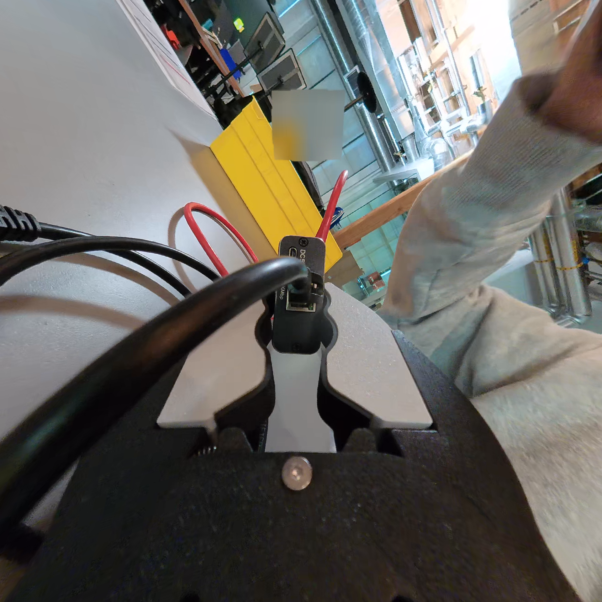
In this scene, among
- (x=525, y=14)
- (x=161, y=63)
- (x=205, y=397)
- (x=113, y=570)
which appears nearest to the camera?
(x=113, y=570)

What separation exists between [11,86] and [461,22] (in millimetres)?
4442

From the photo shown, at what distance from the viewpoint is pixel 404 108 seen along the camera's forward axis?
446.4cm

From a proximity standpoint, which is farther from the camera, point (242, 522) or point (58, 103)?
point (58, 103)

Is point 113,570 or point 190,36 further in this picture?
point 190,36

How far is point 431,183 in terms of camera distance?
237mm

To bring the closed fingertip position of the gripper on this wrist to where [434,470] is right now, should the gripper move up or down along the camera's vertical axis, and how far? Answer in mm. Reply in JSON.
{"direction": "down", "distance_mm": 45}

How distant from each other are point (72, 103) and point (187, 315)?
22.3 centimetres

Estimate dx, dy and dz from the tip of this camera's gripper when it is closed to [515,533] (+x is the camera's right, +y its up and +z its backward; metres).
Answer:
(0.040, -0.051, 0.099)

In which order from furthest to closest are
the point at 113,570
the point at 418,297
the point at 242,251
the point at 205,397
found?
the point at 242,251, the point at 418,297, the point at 205,397, the point at 113,570

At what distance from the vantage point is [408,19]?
372.7cm

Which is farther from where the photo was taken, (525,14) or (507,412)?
(525,14)

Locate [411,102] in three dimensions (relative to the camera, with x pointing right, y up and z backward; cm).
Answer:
(167.9, 302.1, -384.8)

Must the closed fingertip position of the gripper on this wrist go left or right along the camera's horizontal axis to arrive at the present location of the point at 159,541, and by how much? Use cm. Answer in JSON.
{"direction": "left", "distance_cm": 2.2}

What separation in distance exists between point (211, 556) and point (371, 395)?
47 mm

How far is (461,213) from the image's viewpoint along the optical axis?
0.210m

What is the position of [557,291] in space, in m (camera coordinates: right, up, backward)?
(2.596, 0.100, -2.558)

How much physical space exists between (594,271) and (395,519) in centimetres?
394.6

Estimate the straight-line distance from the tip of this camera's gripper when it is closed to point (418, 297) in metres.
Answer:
0.167

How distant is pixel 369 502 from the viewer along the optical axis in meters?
0.046

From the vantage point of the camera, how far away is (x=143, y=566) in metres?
0.039

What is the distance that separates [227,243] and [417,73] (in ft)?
16.694

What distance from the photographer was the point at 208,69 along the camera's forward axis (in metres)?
2.821

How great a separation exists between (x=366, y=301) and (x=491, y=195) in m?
4.834

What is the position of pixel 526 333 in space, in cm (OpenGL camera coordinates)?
(29.8, -4.3, -33.3)

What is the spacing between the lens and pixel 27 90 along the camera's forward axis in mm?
137

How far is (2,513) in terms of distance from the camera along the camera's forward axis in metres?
0.031
